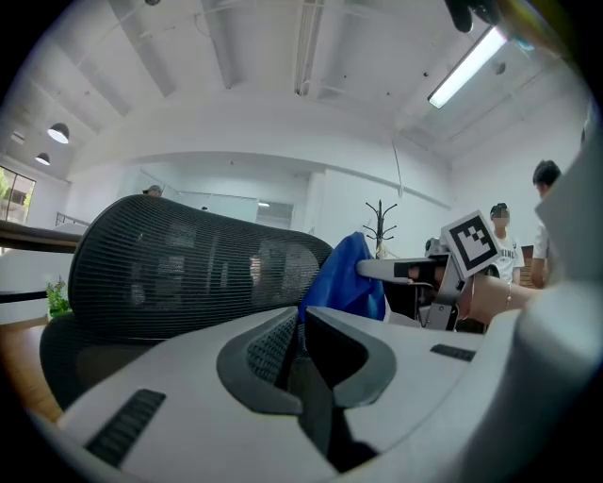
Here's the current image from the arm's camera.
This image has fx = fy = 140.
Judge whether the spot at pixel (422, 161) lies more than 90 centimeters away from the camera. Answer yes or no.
yes
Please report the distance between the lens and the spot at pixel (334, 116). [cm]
around 163.5 centimeters
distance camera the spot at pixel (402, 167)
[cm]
around 164.6 centimeters
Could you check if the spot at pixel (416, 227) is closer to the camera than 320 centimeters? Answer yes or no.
yes
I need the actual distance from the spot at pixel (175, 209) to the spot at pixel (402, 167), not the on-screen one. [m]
around 2.415 meters
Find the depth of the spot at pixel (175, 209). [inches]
around 5.7 inches
